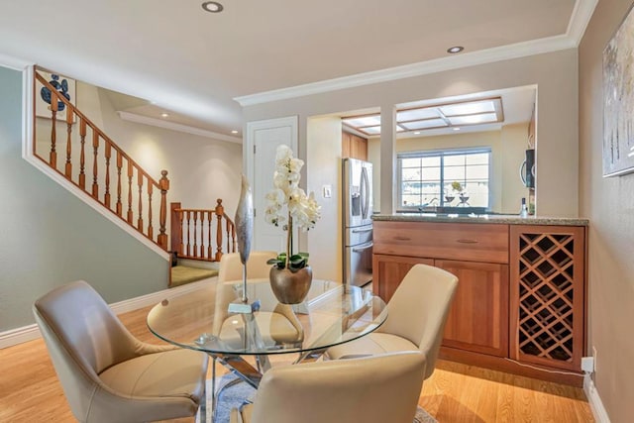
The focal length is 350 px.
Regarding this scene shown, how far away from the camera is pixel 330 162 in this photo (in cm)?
432

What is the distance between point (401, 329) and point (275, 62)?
2.34 m

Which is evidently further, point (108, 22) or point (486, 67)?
point (486, 67)

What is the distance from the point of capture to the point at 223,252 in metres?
5.68

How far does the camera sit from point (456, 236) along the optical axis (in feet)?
8.66

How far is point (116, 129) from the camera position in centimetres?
492

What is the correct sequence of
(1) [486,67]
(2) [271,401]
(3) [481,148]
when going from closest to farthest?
(2) [271,401] < (1) [486,67] < (3) [481,148]

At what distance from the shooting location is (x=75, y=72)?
130 inches

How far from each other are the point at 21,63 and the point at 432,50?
11.5 feet

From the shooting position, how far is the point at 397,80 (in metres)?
3.20

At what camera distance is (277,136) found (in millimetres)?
3883

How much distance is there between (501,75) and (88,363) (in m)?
3.21

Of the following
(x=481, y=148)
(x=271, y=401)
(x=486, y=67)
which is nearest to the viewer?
(x=271, y=401)

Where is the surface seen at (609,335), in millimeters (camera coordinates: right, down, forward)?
(1478, 625, 1772)

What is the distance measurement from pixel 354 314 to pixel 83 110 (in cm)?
463

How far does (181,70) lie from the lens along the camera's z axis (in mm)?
3186

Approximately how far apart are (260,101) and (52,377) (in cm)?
310

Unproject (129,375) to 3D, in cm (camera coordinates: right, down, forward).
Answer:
(-82, 72, 154)

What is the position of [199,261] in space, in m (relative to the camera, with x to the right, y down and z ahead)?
(-1.75, 0.74, 5.22)

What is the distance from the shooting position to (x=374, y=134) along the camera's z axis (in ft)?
19.6

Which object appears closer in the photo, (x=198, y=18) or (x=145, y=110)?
(x=198, y=18)

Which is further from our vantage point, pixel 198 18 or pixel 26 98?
pixel 26 98

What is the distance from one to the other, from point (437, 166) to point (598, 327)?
15.8 ft
